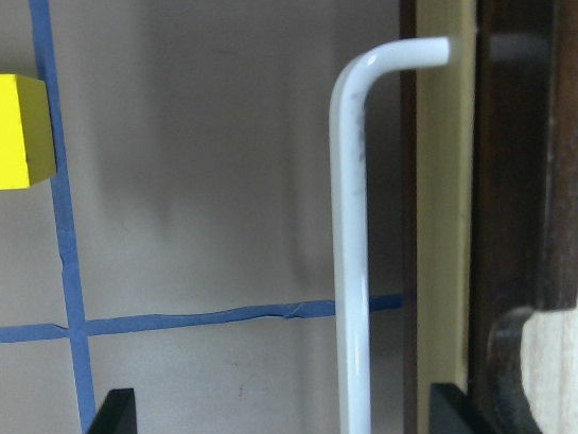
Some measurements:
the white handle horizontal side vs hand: Right
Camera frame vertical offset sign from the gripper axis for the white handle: Up
